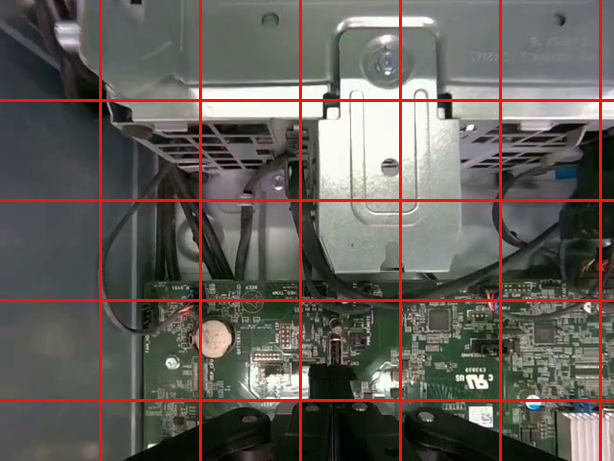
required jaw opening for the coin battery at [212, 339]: 0.8 inches
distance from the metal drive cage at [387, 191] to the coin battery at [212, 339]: 5.0 inches
